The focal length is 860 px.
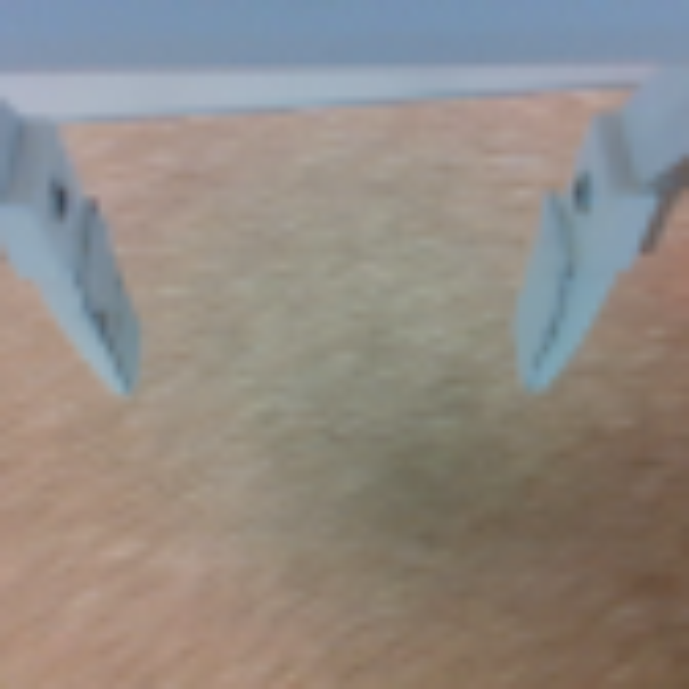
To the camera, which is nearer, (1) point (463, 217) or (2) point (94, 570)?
(2) point (94, 570)

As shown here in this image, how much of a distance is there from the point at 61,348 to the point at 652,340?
0.204m

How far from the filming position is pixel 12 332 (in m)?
0.323

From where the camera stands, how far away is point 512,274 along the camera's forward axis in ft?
0.955

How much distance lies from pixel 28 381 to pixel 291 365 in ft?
0.319

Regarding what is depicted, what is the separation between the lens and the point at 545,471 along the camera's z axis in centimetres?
25.8

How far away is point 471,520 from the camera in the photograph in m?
0.255

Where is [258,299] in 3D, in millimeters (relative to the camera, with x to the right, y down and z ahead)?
(-34, -17, 307)

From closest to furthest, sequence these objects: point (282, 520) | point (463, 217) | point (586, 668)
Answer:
point (586, 668) < point (282, 520) < point (463, 217)

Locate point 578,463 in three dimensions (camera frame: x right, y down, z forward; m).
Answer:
(0.067, 0.035, 0.257)

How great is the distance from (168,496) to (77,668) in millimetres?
56

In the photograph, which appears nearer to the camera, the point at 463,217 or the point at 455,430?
the point at 455,430

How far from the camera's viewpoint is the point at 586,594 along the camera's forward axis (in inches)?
9.43

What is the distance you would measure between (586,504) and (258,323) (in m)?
0.125

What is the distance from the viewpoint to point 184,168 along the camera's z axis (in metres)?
0.346

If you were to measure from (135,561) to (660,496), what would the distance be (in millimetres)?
158

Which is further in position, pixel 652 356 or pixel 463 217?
pixel 463 217

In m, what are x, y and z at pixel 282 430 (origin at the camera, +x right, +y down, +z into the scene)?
(-0.023, 0.028, 0.281)

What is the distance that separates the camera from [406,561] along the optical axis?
0.830 ft

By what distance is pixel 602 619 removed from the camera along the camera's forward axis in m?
0.236

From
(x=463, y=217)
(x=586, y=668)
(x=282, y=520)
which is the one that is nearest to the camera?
(x=586, y=668)

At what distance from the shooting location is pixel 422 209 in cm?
31.2

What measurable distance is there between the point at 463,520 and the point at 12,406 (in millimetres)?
164
